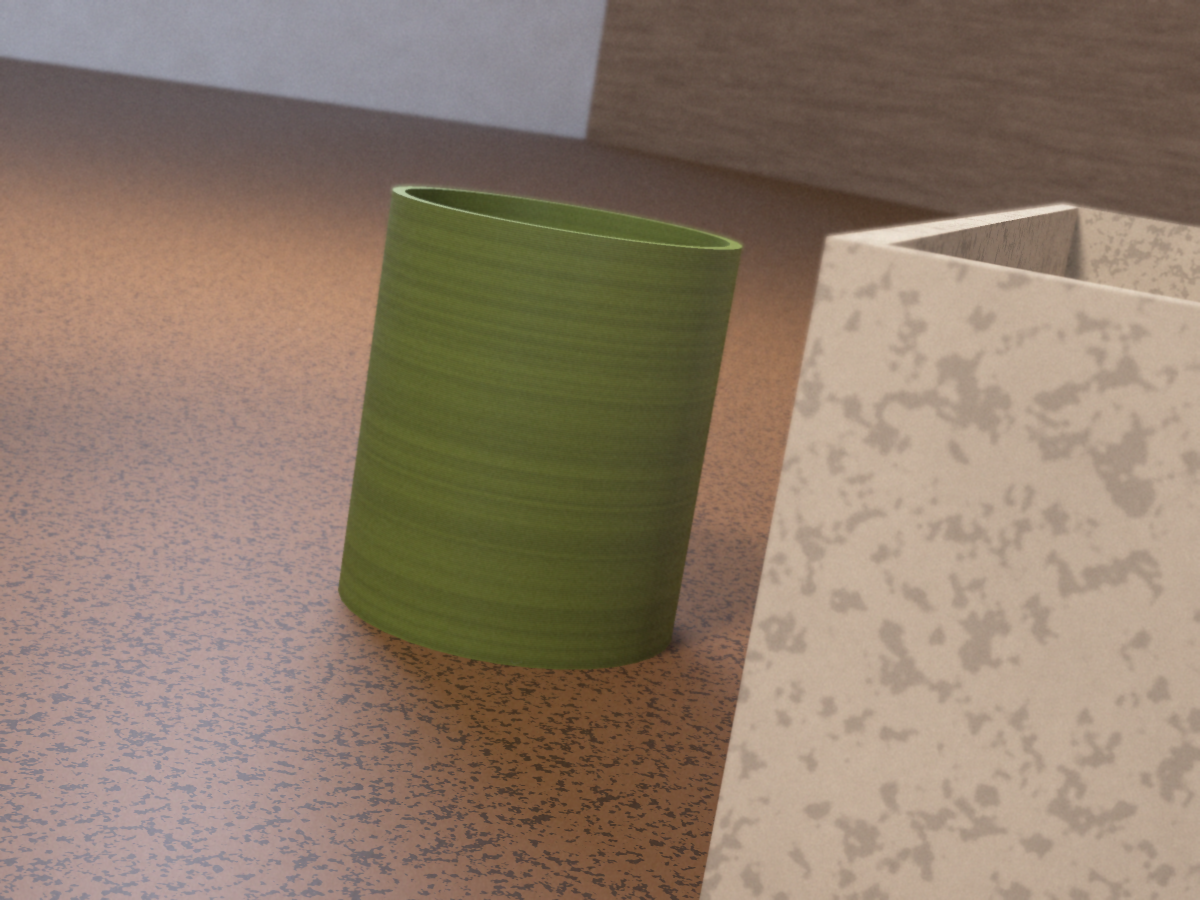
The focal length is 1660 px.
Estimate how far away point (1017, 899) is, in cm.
17.5
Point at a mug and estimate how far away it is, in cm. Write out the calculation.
Pixel: (533, 428)
Edges: (363, 405), (702, 462)
Size in pixels = √((702 - 363)² + (462 - 405)²) = 344 px
Actual size ≈ 8.2 cm
Depth = focal length · actual size / size in pixels = 1660 · 8.2 / 344 = 39.6 cm
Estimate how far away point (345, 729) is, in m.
0.33
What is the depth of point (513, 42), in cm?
429.6
